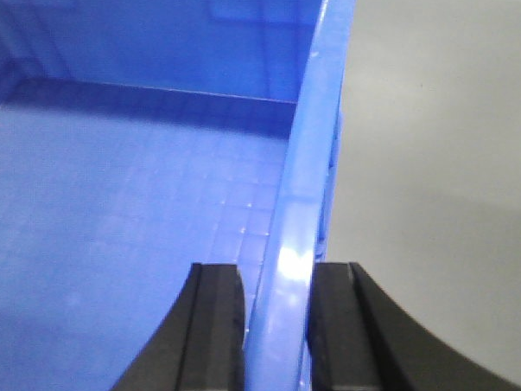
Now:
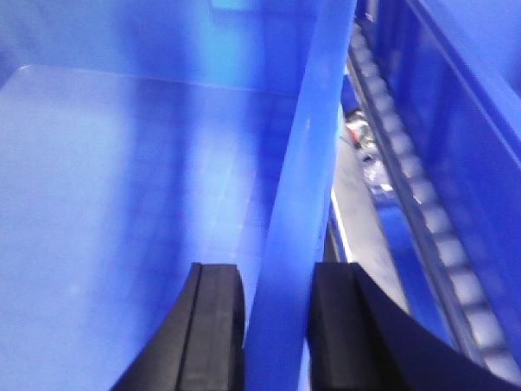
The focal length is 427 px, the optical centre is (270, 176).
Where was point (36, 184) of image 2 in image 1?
[41, 190]
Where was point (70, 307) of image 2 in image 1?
[74, 316]
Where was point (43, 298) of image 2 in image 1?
[47, 306]
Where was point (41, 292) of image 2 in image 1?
[45, 301]
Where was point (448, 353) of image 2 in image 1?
on the gripper
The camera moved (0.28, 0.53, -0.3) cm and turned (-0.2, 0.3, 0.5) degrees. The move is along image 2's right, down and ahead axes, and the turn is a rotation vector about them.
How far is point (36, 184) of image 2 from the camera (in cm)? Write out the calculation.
Match in image 1: (41, 190)
Lens distortion: small
Corrected for the turn = (41, 190) rotated by (0.2, -0.3, -0.5) degrees = (38, 191)
Disparity in y = 191 - 184 = 7 px, too small to triangulate
Depth by eye ≈ 34.2 cm
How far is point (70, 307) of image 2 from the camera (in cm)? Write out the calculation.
Match in image 1: (74, 316)
Lens distortion: small
Corrected for the turn = (74, 316) rotated by (0.2, -0.3, -0.5) degrees = (73, 316)
Disparity in y = 316 - 307 = 9 px, too small to triangulate
Depth by eye ≈ 27.1 cm
